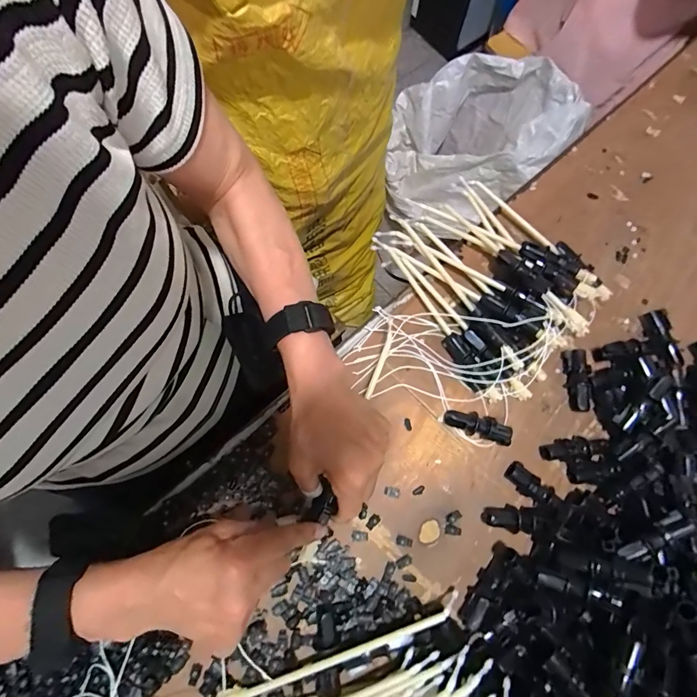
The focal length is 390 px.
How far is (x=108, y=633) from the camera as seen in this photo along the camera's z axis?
0.26 metres

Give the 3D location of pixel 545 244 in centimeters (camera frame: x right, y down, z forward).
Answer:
(22.6, -12.0, 44.6)

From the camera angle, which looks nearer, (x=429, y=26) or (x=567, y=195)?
(x=567, y=195)

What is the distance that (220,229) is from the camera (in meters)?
0.33

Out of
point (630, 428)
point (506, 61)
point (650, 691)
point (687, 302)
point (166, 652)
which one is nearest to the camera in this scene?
point (650, 691)

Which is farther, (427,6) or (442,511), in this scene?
(427,6)

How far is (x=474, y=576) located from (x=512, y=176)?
687 millimetres

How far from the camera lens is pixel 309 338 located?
304 millimetres

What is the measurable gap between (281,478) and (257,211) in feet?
0.81

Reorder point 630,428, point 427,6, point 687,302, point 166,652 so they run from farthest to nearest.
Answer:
point 427,6, point 687,302, point 630,428, point 166,652

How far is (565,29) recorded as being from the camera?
0.70 m

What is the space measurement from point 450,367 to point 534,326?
9.5 centimetres

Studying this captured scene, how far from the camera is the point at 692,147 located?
0.53 m

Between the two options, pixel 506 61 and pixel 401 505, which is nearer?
pixel 401 505

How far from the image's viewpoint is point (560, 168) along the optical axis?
0.51m

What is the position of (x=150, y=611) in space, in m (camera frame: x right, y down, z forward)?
(-0.131, 0.174, 0.257)

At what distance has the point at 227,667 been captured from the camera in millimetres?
339

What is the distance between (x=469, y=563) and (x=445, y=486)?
0.07 meters

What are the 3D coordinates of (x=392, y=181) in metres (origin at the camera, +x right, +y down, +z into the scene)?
(0.102, -0.388, 0.902)

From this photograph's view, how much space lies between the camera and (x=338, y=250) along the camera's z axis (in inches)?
33.19

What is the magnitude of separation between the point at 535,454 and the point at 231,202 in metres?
0.38

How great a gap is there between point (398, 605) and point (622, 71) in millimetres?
888

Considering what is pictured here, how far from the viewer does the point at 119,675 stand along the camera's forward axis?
0.32 meters
